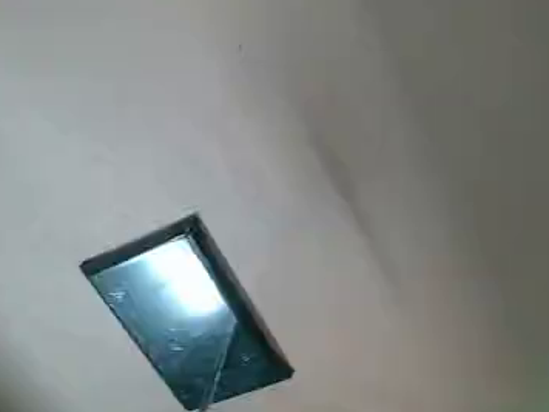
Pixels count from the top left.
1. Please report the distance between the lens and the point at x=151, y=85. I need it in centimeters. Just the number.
52.3
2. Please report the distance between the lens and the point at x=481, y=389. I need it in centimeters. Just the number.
62.0
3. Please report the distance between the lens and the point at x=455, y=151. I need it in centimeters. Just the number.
51.3
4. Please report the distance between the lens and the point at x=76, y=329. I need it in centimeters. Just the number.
64.6
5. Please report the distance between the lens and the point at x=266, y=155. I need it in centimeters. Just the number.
53.7
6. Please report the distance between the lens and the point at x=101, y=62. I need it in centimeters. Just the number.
52.1
